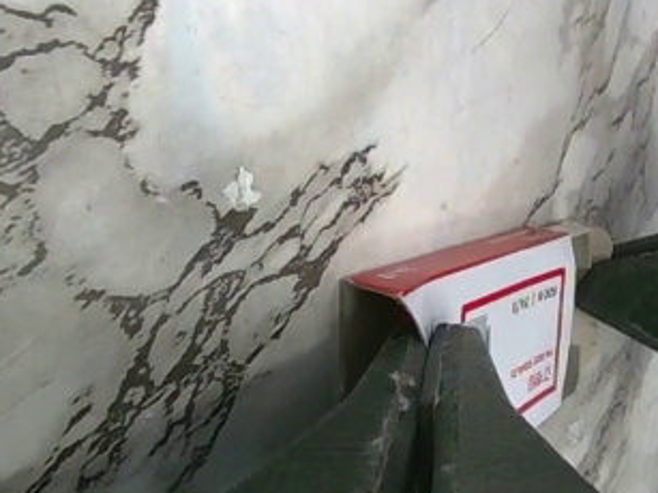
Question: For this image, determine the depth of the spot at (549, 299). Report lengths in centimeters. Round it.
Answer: roughly 18 cm

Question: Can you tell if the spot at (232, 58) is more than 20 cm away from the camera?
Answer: no

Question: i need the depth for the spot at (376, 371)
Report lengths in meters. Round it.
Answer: roughly 0.12 m

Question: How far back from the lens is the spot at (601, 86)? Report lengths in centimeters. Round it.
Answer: roughly 23 cm

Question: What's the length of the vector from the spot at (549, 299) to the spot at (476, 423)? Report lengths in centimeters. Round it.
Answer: roughly 9 cm

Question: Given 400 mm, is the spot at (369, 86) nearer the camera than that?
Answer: yes

